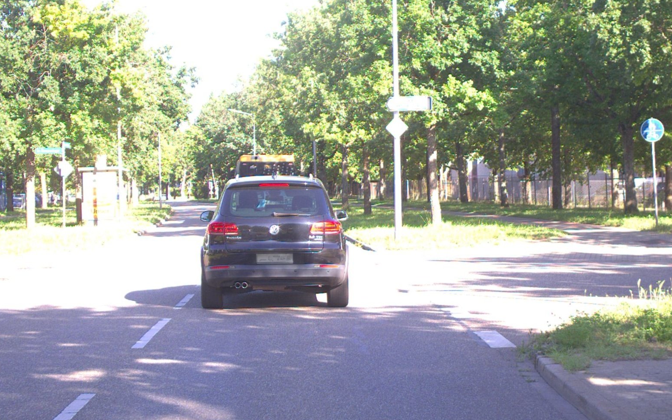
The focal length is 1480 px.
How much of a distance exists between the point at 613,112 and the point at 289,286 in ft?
152

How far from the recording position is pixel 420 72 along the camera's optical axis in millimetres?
43869

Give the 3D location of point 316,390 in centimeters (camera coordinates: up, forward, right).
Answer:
(-136, 1124, -15)

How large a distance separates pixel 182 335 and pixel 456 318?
3.40 m

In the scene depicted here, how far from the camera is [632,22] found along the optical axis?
38132mm

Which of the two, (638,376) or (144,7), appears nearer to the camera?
(638,376)

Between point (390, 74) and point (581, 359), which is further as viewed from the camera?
point (390, 74)

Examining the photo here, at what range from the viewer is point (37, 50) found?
47765 mm

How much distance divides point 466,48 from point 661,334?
96.7ft

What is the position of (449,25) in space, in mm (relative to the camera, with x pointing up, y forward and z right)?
(5107, 41261, 3169)

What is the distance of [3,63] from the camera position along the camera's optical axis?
46208mm

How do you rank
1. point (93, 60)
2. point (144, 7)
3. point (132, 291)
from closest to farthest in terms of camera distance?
point (132, 291) → point (93, 60) → point (144, 7)

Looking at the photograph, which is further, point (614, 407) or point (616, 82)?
point (616, 82)

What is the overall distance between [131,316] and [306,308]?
84.8 inches

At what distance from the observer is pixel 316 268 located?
1733 centimetres

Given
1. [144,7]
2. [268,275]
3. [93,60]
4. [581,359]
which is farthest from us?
[144,7]

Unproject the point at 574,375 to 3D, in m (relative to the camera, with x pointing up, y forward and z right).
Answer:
(-1.28, 11.57, 1.86)

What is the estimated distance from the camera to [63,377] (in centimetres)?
1229

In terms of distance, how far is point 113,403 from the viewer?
10625mm

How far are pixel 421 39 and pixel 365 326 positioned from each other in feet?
88.8

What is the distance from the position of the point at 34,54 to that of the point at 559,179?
37458 millimetres

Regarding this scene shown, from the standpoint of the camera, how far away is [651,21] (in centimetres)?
3801

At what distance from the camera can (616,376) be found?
11.4 metres
